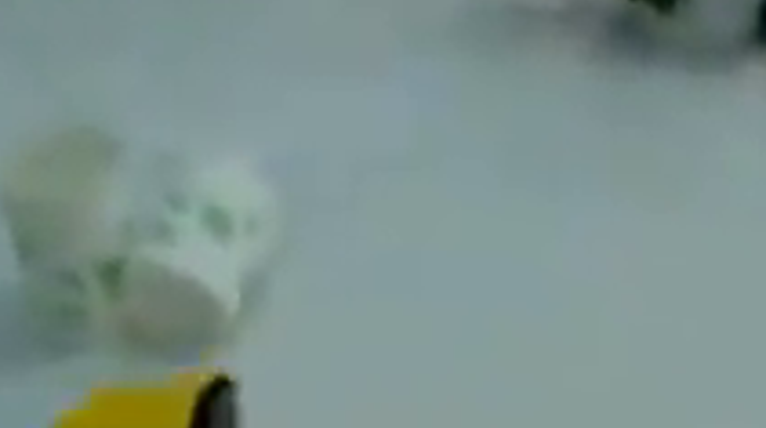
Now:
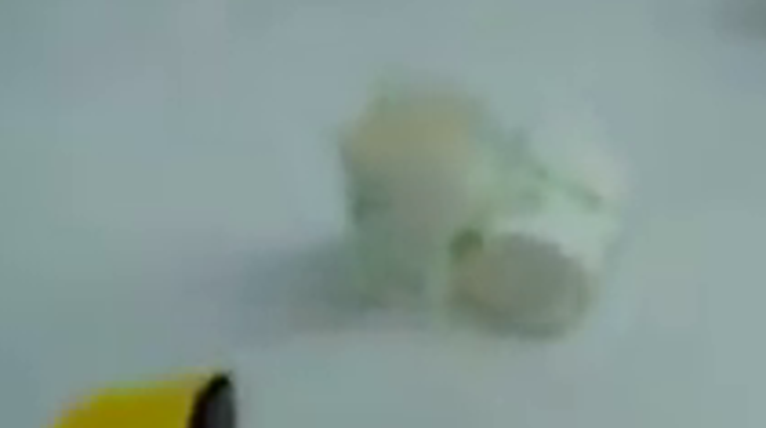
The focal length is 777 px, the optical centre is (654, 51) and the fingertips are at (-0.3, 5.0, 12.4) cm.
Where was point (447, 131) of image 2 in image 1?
[85, 168]
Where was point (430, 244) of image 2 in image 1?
[81, 283]
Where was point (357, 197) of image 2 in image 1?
[19, 241]
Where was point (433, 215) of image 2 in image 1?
[78, 254]
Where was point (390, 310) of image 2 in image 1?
[72, 346]
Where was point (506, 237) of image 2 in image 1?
[143, 271]
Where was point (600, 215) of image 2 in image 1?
[238, 241]
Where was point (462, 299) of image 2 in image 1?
[130, 332]
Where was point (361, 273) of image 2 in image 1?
[32, 315]
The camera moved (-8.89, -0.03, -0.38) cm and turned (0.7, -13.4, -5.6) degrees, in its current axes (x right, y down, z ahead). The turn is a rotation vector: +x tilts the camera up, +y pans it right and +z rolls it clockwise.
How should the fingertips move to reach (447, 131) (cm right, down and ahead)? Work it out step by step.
Match in image 1: (85, 168)
Lens distortion: too large to triangulate
Depth by eye: about 30.7 cm
Right of the camera: about -8.5 cm
Down from the camera: about 3.3 cm
Offset = (right, down, depth) - fingertips = (-8.5, 3.3, 30.7) - (-0.3, 5.0, 12.4) = (-8.2, -1.7, 18.3) cm
Would the fingertips close on that exact spot? no
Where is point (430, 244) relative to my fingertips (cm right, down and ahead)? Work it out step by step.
Match in image 1: (81, 283)
Lens distortion: too large to triangulate
Depth by eye: about 29.5 cm
Right of the camera: about -9.0 cm
Down from the camera: about 7.8 cm
Offset = (right, down, depth) - fingertips = (-9.0, 7.8, 29.5) - (-0.3, 5.0, 12.4) = (-8.7, 2.8, 17.1) cm
Would the fingertips close on that exact spot? no
